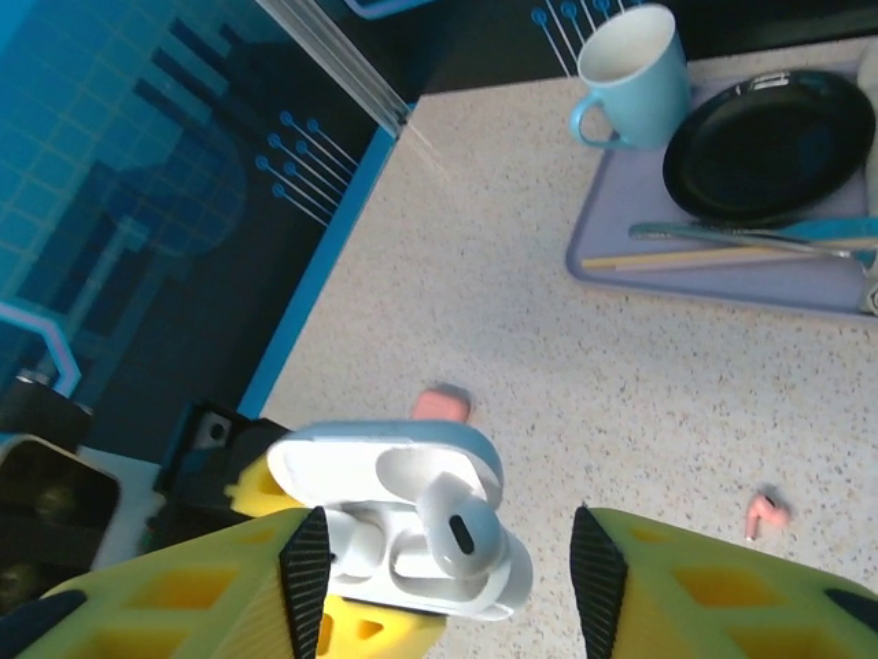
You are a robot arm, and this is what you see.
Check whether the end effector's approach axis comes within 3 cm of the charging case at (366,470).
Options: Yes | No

Yes

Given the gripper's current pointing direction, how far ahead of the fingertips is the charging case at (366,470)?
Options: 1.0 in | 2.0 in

1.0 in

